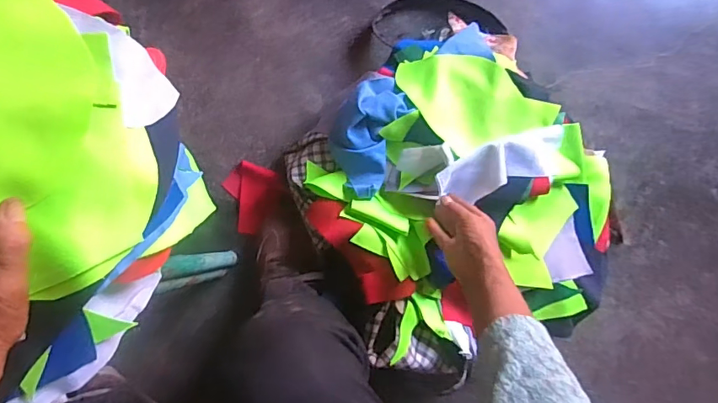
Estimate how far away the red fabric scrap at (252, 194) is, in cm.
75.1
